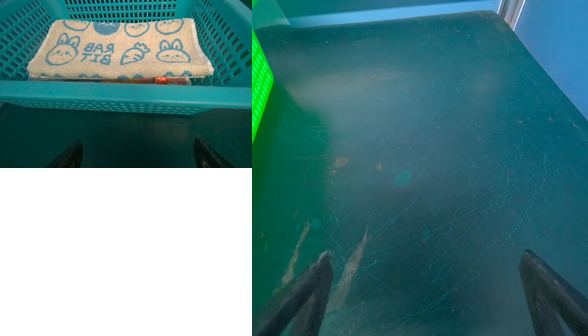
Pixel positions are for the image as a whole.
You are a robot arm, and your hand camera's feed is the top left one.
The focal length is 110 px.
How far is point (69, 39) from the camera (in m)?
0.20
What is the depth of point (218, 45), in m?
0.14
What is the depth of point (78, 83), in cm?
8.4
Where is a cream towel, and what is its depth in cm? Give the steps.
Position in the image: (117, 51)
Edge pixels: (40, 47), (202, 52)
Size in the image = √((202 - 40)² + (52 - 47)²) = 162 px
Physical size ≈ 26.6 cm
Distance = focal length × physical size / size in the image = 110 × 26.6 / 162 = 18.1 cm
